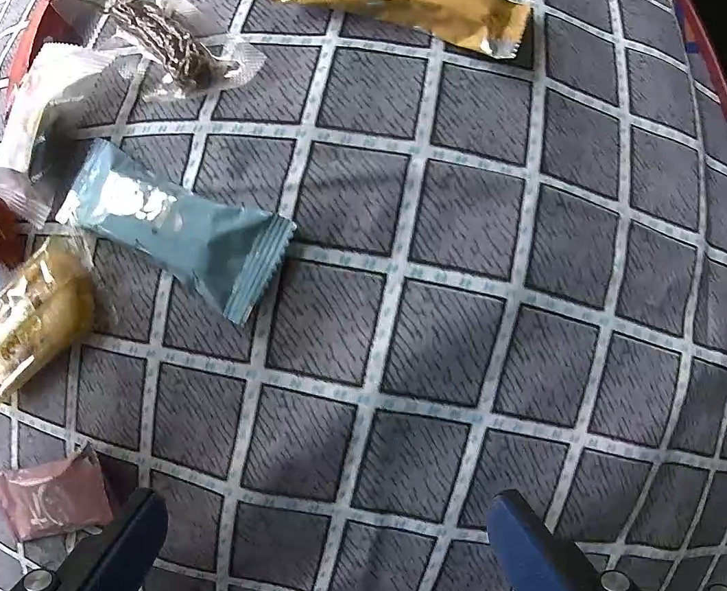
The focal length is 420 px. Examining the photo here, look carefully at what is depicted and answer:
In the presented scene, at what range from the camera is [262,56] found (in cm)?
13.2

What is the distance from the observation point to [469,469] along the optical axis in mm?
125

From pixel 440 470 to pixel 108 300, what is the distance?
12.8 centimetres

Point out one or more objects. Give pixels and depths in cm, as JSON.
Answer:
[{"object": "light blue packet", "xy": [176, 228], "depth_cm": 12.8}, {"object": "cloth", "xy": [460, 317], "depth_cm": 12.7}, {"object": "white packet", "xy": [39, 103], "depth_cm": 13.0}, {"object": "yellow biscuit pack", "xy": [33, 317], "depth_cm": 12.3}, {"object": "pink packet", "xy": [51, 503], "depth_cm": 12.3}]

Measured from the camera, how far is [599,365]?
125 millimetres

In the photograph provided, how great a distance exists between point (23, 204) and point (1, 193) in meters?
0.017

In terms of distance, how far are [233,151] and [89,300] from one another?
7.3 centimetres

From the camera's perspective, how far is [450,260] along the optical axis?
0.420 ft

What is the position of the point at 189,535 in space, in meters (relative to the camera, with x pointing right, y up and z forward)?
(-0.062, -0.084, 0.125)

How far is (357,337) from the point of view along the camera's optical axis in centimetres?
12.8

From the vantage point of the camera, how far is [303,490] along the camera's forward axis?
126mm

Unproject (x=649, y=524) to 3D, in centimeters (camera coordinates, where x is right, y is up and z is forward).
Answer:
(12.0, -8.4, 12.4)

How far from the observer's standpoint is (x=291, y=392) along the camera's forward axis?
128 mm

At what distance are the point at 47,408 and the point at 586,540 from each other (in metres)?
0.216

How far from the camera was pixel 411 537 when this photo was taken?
0.125 metres
